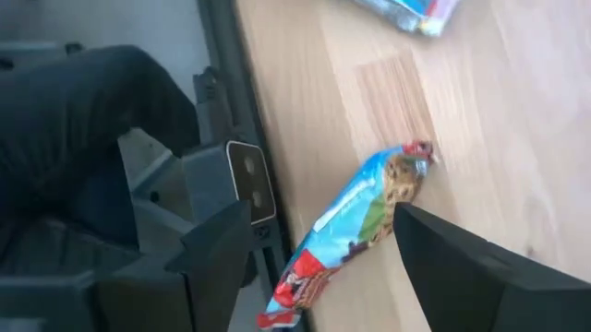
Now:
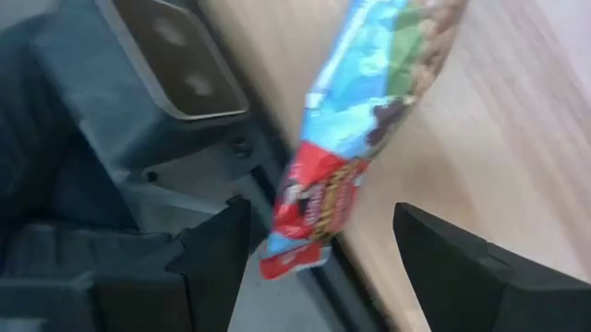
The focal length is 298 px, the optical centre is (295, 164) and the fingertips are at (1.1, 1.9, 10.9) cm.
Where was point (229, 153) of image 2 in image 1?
[254, 233]
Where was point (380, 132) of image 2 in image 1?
[349, 257]
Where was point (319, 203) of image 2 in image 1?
[303, 288]
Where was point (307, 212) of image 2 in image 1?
[296, 292]
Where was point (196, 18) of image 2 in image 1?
[263, 156]
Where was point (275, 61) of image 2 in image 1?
[299, 189]
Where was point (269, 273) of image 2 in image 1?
[261, 323]
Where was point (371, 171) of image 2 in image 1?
[340, 273]
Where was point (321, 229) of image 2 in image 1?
[300, 304]
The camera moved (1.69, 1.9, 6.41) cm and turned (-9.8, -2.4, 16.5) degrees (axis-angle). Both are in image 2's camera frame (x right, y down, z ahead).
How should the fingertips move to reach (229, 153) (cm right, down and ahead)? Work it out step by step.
Same point in image 1: (254, 233)
Lens distortion: small
Without the rotation = (254, 233) rotated by (9.8, 2.4, -16.5) degrees = (281, 188)
Disparity in x = 281 - 229 = 52 px
Pixels from centre = 281 - 295 = -14 px
Depth = (focal length × move right - pixels from centre × move ahead) / disparity = (298 × 1.69 - (-14) × 6.41) / 52 = (503.62 - (-89.74)) / 52 = 593.36 / 52 = 11.4 cm
Right of the camera = (x - centre x) × depth / focal length = (229 - 295) × 11.4 / 298 = -2.5 cm
Down from the camera = (y - centre y) × depth / focal length = (153 - 164) × 11.4 / 298 = -0.4 cm
Offset = (right, down, depth) - fingertips = (-2.5, -0.4, 11.4) - (1.1, 1.9, 10.9) = (-3.6, -2.3, 0.5) cm
Between the fingers? no
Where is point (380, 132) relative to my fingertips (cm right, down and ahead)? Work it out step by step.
Same point in image 1: (349, 257)
Lens distortion: small
Without the rotation = (349, 257) rotated by (9.8, 2.4, -16.5) degrees = (376, 185)
Disparity in y = 185 - 132 = 53 px
Pixels from centre = 185 - 164 = 21 px
Depth = (focal length × move down - pixels from centre × move ahead) / disparity = (298 × 1.9 - 21 × 6.41) / 53 = (566.2 - 134.61) / 53 = 431.59 / 53 = 8.1 cm
Right of the camera = (x - centre x) × depth / focal length = (380 - 295) × 8.1 / 298 = 2.3 cm
Down from the camera = (y - centre y) × depth / focal length = (132 - 164) × 8.1 / 298 = -0.9 cm
Offset = (right, down, depth) - fingertips = (2.3, -0.9, 8.1) - (1.1, 1.9, 10.9) = (1.2, -2.8, -2.8) cm
Between the fingers? no
